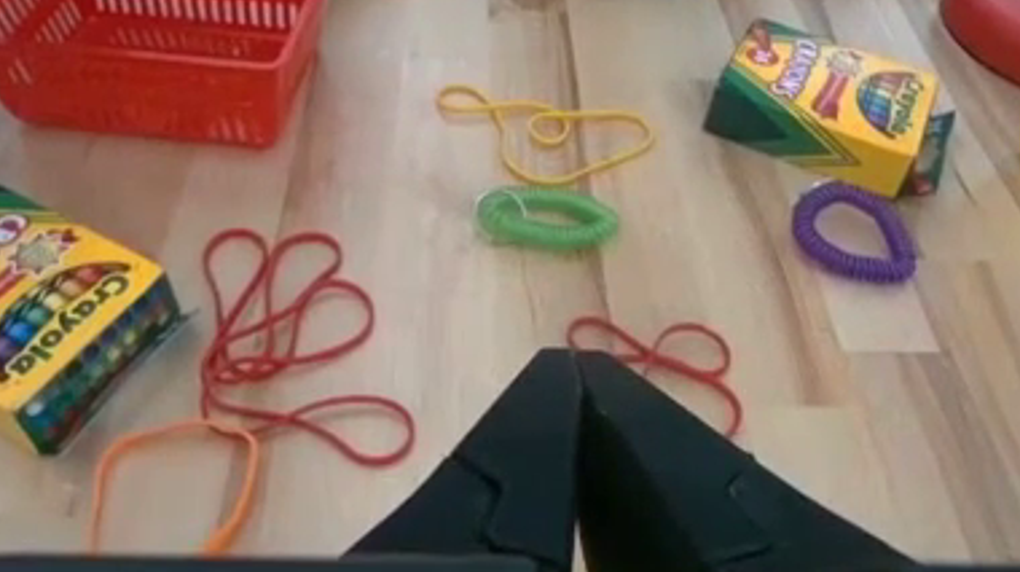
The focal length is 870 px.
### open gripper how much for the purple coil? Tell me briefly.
The width of the purple coil is 2.2 inches.

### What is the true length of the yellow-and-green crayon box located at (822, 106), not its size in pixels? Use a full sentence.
From one end to the other, the yellow-and-green crayon box located at (822, 106) is roughly 4.6 inches.

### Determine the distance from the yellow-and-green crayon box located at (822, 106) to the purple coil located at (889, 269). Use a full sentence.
The purple coil located at (889, 269) lies at a distance from the yellow-and-green crayon box located at (822, 106) of about 3.4 inches.

